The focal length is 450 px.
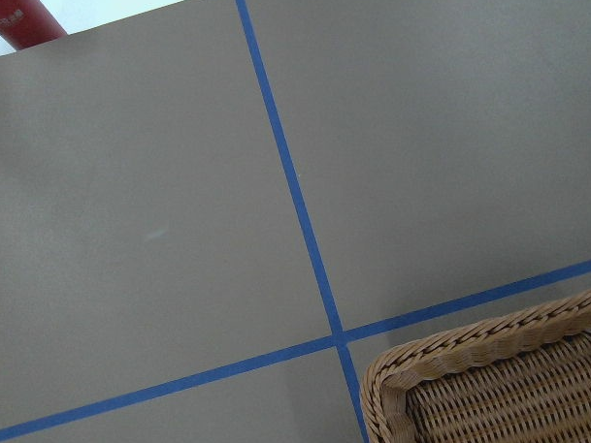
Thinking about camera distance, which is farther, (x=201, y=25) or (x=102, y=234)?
(x=201, y=25)

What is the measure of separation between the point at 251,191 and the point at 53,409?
0.270 metres

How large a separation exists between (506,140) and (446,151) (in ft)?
0.189

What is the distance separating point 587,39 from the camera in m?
0.457

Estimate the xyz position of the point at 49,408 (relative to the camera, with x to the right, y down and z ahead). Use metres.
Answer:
(-0.223, 0.170, 0.405)

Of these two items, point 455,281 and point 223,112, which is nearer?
point 455,281

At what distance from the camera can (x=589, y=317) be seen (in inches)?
13.31

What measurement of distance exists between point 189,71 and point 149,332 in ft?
0.901

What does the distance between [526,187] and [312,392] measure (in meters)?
0.272

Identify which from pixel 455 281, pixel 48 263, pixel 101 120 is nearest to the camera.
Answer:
pixel 455 281

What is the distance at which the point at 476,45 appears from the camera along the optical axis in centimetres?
46.5

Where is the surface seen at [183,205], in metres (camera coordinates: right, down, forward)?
(-0.111, -0.015, 0.446)

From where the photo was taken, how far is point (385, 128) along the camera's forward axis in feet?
1.476

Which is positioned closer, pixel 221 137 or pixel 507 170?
pixel 507 170

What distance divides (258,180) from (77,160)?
0.637 ft

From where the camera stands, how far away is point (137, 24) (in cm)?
50.7

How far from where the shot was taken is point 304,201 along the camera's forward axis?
437mm

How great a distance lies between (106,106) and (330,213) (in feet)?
0.882

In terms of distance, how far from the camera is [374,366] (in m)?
0.326

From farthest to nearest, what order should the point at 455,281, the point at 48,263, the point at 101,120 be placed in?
the point at 101,120, the point at 48,263, the point at 455,281

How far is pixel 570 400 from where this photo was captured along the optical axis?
35.5 centimetres

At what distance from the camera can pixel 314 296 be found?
0.413 m

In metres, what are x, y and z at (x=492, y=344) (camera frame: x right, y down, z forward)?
(0.151, 0.094, 0.345)
